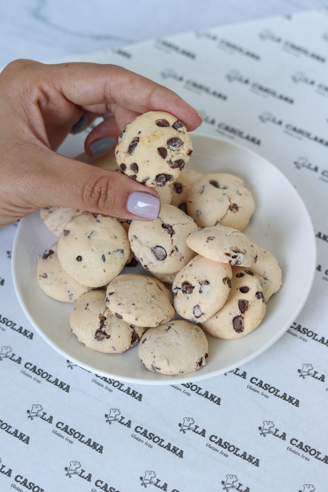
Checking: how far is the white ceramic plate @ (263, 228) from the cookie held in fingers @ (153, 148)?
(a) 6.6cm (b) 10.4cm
b

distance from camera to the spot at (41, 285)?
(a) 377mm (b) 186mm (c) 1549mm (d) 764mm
a

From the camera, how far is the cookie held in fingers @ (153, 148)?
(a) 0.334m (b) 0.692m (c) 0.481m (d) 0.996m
a

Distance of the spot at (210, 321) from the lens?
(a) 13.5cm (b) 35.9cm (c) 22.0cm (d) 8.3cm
b

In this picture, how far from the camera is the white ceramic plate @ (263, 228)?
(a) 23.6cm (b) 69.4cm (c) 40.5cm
c

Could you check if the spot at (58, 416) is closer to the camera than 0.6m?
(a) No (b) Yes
b

